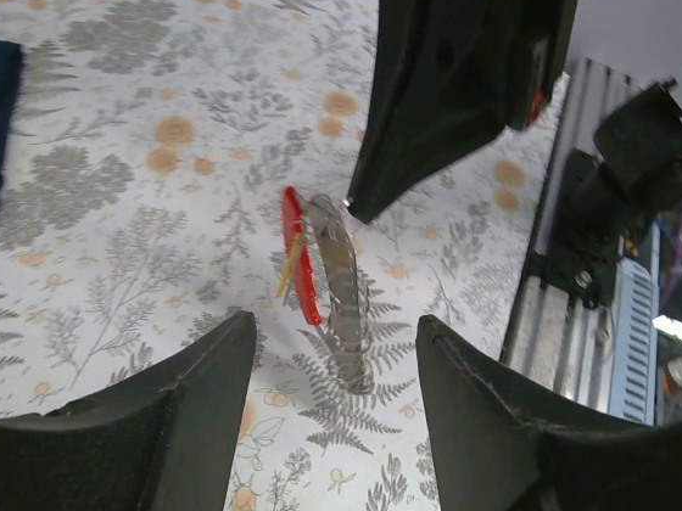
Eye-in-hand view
Does the surface at [610, 175] fall at a range of less than 10 inches from the camera? True or false?
=> False
Can you tell how far the surface at [56, 62] is from the camera?
=> Roughly 19.5 inches
Which of the surface at [278, 332] and the surface at [118, 449] is the camera farther from?
=> The surface at [278, 332]
I need the actual distance from the surface at [278, 332] to the surface at [666, 54], not the on-screen one.
=> Roughly 25.6 inches
